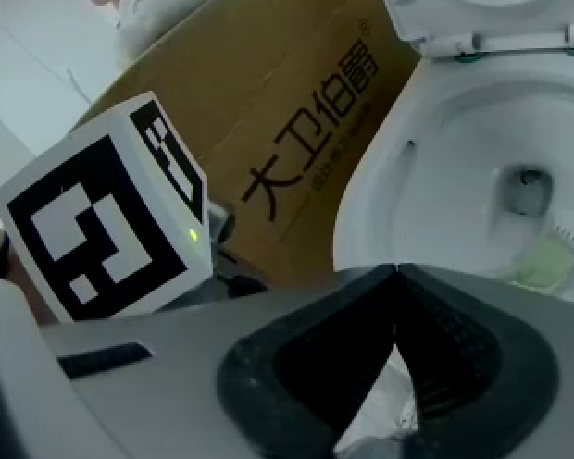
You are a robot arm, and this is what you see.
**Compute the norm of the vector from the surface at (x=319, y=215) to the surface at (x=345, y=136). No need to be exact. Don't use digits.**
One hundred forty-two millimetres.

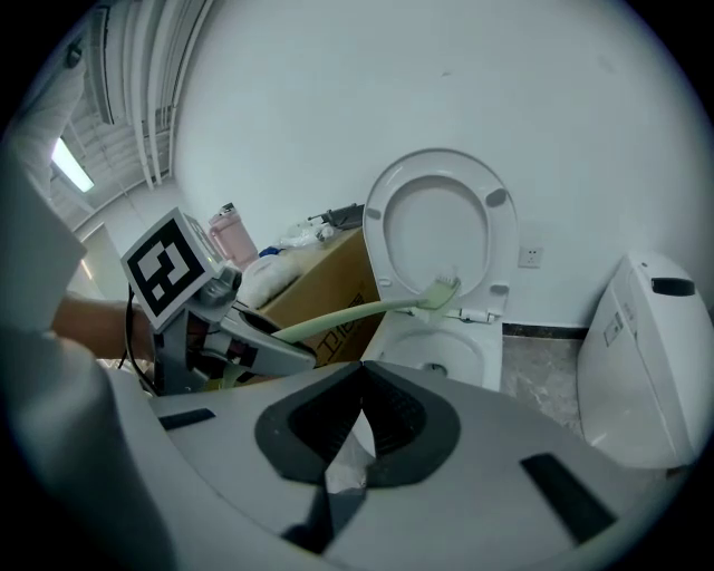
**Compute the norm of the vector from the surface at (x=285, y=154) to the surface at (x=288, y=331). No need to be exact. Don't use digits.**
Nine hundred millimetres.

